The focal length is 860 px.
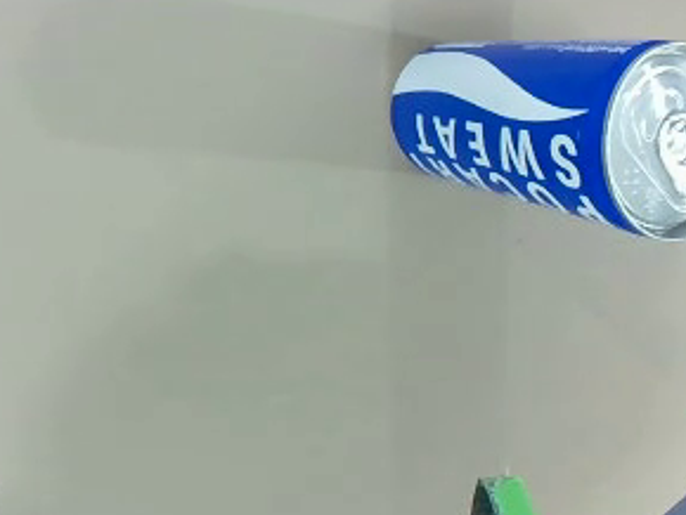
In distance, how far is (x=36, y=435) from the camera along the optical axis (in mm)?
297

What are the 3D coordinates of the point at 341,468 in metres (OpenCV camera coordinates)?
(0.001, 0.087, 0.346)

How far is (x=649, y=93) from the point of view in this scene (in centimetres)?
20.6

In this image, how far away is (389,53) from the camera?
12.41 inches

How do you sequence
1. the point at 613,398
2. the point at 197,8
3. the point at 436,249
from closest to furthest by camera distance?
the point at 197,8 < the point at 436,249 < the point at 613,398

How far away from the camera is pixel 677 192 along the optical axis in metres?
0.22

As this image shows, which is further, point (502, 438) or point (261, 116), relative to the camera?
point (502, 438)

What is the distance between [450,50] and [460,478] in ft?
0.61

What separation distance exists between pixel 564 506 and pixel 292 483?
14.4 cm

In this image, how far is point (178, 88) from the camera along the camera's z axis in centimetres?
29.0

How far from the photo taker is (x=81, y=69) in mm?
276

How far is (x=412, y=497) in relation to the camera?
362mm

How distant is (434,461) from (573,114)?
0.20 metres

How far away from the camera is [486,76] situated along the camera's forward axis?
0.845 ft

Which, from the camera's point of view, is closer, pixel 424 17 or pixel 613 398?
pixel 424 17

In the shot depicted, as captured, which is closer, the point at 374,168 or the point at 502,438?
the point at 374,168

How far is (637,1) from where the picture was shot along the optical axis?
350mm

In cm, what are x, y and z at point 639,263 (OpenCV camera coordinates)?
(13.7, 0.2, 37.9)

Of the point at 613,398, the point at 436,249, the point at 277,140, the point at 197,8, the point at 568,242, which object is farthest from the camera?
the point at 613,398

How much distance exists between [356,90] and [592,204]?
0.394 ft

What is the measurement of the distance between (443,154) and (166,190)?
0.10 meters

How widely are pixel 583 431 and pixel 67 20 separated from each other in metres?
0.29

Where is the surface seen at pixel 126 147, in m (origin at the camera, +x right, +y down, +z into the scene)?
(-0.074, -0.039, 0.288)
